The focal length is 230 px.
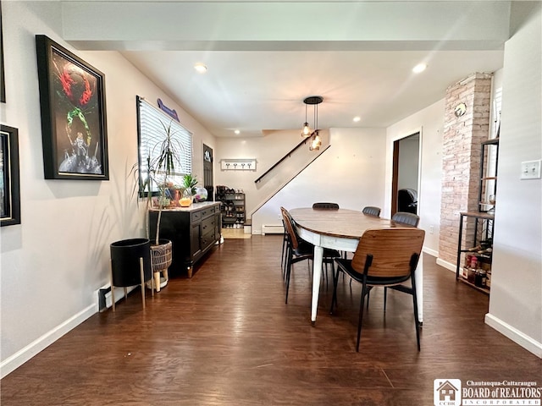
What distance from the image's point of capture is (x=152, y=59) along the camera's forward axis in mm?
2570

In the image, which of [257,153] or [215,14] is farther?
[257,153]

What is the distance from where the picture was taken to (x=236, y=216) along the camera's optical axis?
683cm

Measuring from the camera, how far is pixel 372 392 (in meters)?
1.31

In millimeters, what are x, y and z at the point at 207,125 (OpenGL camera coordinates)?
(-1521, 1868, -5543)

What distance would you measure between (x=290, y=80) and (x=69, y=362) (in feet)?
11.5

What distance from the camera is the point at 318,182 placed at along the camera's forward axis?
5.66 m

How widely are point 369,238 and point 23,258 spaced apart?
230 centimetres

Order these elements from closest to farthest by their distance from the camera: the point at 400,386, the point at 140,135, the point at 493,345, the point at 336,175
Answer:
the point at 400,386 → the point at 493,345 → the point at 140,135 → the point at 336,175

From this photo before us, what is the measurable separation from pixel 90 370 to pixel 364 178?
5669 millimetres

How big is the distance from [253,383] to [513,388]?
1.53 m

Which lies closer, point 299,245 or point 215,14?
point 215,14

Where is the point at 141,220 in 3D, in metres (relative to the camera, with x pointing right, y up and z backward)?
(-1.64, -0.22, -2.92)

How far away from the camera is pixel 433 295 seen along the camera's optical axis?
8.25ft

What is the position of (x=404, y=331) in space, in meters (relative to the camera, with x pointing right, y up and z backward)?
(1.09, -1.05, -1.87)

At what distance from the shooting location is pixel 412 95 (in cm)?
358

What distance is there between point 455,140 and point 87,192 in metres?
4.54

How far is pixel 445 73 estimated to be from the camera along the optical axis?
2.88m

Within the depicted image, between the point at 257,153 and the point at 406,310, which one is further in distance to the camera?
the point at 257,153

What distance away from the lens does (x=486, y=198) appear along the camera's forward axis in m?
3.01

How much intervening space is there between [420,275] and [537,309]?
725 millimetres

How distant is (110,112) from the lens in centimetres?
232

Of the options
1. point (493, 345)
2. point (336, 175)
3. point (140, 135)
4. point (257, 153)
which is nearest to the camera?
point (493, 345)
